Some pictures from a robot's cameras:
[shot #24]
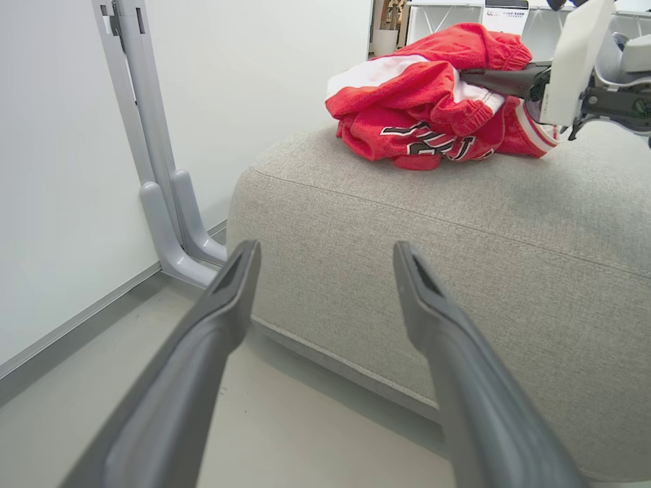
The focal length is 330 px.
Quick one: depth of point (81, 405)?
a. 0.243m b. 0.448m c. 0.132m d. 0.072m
b.
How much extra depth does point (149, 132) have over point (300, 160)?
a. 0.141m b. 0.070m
a.
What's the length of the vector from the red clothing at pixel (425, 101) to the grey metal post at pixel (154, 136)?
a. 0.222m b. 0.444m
b.
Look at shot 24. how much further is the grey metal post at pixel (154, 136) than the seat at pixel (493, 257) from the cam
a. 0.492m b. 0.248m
b.
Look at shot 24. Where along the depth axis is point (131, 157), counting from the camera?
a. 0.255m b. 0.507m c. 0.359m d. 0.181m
b.
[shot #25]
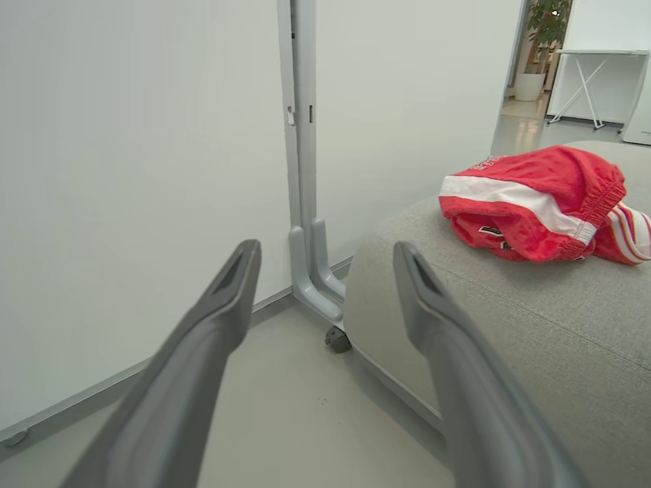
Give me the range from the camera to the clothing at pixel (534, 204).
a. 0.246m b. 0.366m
b.
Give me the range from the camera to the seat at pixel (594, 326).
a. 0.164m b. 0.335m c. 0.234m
b.
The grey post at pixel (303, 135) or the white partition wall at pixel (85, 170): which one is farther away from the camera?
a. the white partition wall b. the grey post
b.
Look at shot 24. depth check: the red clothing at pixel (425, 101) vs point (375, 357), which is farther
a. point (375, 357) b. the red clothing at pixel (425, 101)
a.
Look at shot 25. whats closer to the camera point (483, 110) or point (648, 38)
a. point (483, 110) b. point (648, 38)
a.
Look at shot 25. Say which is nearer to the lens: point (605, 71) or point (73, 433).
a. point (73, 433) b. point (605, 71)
a.
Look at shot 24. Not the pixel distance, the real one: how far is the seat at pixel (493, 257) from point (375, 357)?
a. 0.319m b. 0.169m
b.
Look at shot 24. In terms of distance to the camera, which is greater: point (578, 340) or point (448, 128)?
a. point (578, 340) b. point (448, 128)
b.
